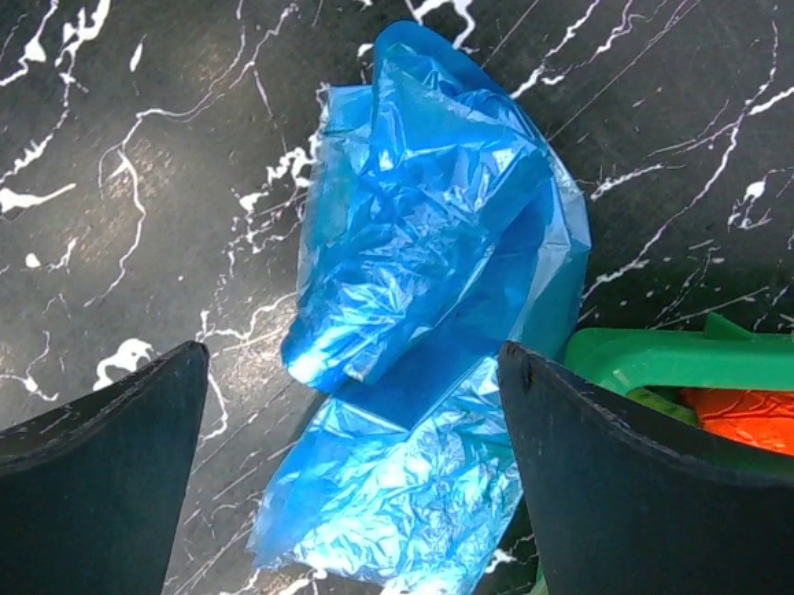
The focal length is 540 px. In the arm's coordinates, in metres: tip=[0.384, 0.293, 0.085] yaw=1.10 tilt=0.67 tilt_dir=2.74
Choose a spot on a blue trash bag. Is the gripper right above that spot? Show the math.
Blue trash bag: pixel (444, 241)
Spot straight below the gripper: (362, 320)
Offset right in the picture ≈ 0.028 m
Offset up in the picture ≈ 0.027 m
Picture right, in the arm's axes = (cos(yaw), sin(yaw)) = (cos(1.10), sin(1.10)) = (0.454, 0.891)
Picture up, in the arm's axes = (-sin(yaw), cos(yaw)) = (-0.891, 0.454)
Move = offset right × picture right + offset up × picture up = 0.028 × (0.454, 0.891) + 0.027 × (-0.891, 0.454) = (-0.011, 0.037) m
Goal = tip + move = (0.384, 0.293) + (-0.011, 0.037) = (0.373, 0.330) m
Distance to move = √((-0.011)² + 0.037²) = 0.039 m
Lined up (within 0.02 m)? 0.039 ≥ 0.02, so no
